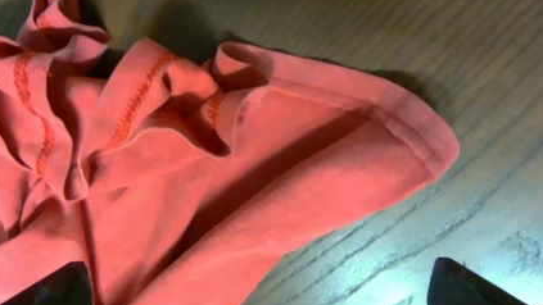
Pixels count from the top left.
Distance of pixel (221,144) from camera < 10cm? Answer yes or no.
no
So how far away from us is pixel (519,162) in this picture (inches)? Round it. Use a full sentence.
In camera coordinates, pixel (519,162) has a depth of 7in.
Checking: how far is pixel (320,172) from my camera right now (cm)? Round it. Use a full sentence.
From where the picture was taken, pixel (320,172) is about 19cm away.
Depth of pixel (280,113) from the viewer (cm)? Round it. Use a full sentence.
The camera sees pixel (280,113) at a depth of 20cm.
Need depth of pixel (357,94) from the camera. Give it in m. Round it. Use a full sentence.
Measured from the camera, pixel (357,94) is 0.19m away.
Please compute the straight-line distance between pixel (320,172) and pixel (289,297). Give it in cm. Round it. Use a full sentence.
From pixel (320,172) to pixel (289,297) it is 8cm.
